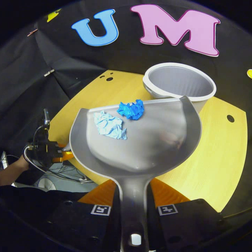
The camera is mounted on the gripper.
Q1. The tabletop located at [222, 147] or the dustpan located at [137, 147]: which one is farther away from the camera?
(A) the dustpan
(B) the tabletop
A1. (B) the tabletop

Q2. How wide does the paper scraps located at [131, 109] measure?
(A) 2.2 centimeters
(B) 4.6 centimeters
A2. (B) 4.6 centimeters

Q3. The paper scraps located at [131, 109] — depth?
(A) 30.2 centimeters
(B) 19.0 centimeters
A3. (B) 19.0 centimeters

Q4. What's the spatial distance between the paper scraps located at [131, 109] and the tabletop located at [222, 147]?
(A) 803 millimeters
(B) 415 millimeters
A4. (B) 415 millimeters

